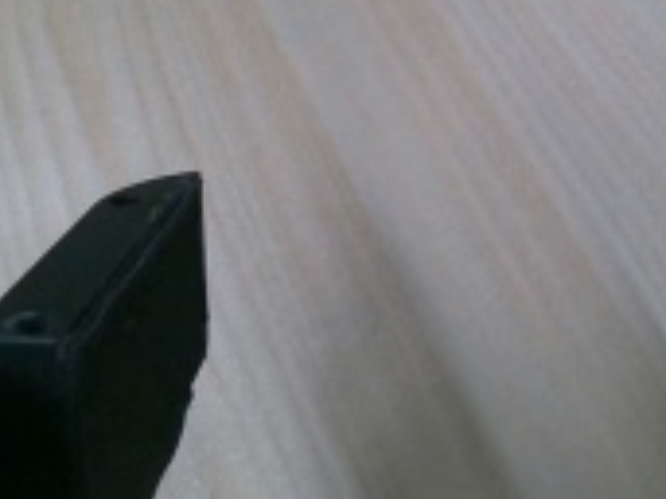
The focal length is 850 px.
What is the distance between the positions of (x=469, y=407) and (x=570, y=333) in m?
0.019

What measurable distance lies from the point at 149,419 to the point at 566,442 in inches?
2.69

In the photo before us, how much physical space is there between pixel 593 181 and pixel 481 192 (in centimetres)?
1.9

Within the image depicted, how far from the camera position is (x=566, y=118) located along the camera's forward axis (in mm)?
142

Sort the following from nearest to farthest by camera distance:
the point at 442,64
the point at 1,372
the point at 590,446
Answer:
the point at 1,372, the point at 590,446, the point at 442,64

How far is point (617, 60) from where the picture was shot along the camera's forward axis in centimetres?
14.3

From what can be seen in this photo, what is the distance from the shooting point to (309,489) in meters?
0.132

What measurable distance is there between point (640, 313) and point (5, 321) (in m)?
0.095

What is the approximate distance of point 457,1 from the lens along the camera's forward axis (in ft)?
0.505

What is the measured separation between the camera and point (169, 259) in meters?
0.087

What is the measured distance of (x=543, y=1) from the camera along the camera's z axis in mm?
150

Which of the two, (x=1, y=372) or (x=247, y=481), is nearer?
(x=1, y=372)

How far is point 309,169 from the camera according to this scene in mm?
149

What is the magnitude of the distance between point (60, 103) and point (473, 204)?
8.2 cm

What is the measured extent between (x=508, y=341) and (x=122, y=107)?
84 mm

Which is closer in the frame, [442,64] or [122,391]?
[122,391]

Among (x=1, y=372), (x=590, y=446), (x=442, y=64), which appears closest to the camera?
(x=1, y=372)

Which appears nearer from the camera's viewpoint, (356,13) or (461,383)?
(461,383)

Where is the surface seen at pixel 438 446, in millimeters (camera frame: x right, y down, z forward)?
(16, 29, 130)

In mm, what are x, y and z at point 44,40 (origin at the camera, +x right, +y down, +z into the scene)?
(-57, -42, 171)

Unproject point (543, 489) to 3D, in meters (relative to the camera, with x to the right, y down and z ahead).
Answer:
(0.031, 0.035, 0.125)

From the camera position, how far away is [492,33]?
0.150 metres

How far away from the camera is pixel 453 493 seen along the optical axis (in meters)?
0.127
